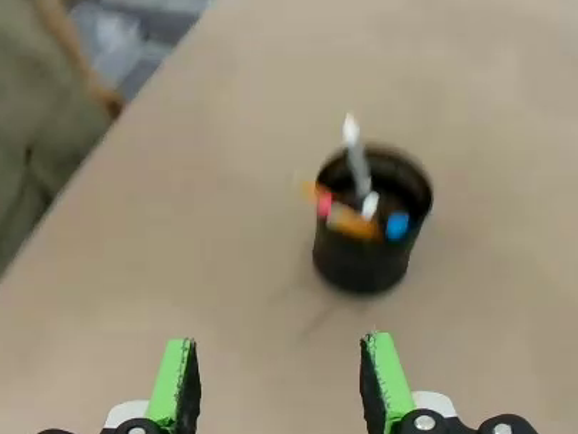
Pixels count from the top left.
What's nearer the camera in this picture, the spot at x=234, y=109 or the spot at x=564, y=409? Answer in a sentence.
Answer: Of the spot at x=234, y=109 and the spot at x=564, y=409, the shallower in depth is the spot at x=564, y=409.
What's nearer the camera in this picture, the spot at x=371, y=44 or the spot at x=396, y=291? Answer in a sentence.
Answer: Of the spot at x=371, y=44 and the spot at x=396, y=291, the shallower in depth is the spot at x=396, y=291.
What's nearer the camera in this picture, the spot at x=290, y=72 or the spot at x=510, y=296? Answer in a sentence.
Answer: Of the spot at x=290, y=72 and the spot at x=510, y=296, the shallower in depth is the spot at x=510, y=296.
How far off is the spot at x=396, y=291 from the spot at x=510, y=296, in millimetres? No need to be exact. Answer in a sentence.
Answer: The distance of the spot at x=510, y=296 from the spot at x=396, y=291 is about 100 mm.
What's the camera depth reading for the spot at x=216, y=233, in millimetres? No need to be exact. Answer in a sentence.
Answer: The distance from the camera to the spot at x=216, y=233 is 444 mm.
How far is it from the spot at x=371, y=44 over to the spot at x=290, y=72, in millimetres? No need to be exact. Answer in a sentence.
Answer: The estimated distance from the spot at x=290, y=72 to the spot at x=371, y=44 is 111 mm.
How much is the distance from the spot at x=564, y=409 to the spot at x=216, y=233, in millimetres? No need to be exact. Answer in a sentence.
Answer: From the spot at x=564, y=409 to the spot at x=216, y=233 it is 327 mm.
